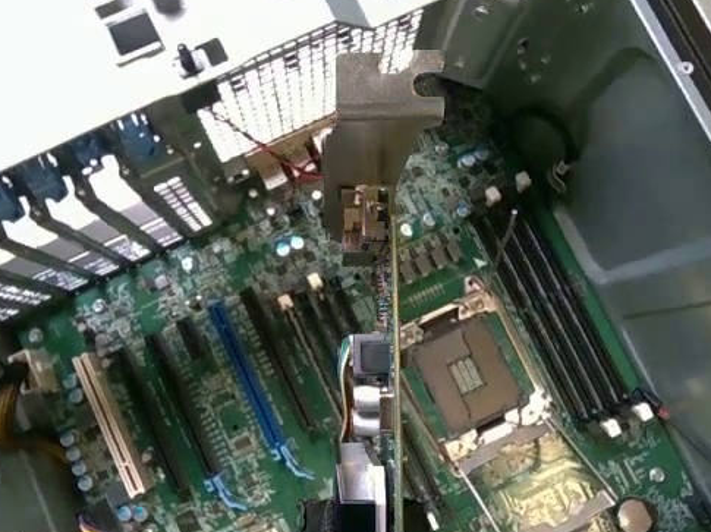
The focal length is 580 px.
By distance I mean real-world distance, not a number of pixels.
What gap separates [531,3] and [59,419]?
32.4 centimetres

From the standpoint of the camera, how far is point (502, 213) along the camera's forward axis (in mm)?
357

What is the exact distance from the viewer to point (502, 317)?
1.141 ft

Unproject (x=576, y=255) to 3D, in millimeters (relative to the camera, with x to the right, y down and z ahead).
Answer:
(133, -6, 357)

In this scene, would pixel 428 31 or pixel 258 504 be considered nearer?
pixel 428 31

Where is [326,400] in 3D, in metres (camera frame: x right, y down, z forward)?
(-0.017, 0.079, 0.332)

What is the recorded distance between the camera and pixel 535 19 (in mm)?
260

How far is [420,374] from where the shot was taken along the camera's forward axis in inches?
13.31

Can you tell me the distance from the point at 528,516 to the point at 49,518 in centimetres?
26.5

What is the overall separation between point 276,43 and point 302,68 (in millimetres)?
56

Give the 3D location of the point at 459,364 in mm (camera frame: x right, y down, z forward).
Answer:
(61, 58, 341)

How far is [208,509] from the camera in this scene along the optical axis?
31.9 cm

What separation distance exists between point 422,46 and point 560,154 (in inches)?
3.82

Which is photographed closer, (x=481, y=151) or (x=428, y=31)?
(x=428, y=31)

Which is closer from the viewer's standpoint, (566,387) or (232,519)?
(232,519)

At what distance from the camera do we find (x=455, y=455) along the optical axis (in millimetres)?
327

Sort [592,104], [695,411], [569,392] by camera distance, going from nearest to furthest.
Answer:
[592,104]
[695,411]
[569,392]

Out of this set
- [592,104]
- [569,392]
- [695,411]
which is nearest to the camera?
[592,104]

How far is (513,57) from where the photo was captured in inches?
11.53

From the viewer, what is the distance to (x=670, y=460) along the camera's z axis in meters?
0.34

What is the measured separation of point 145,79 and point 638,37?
18.0 centimetres

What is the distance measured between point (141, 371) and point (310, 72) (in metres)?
0.19

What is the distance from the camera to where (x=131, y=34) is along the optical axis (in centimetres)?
35.3
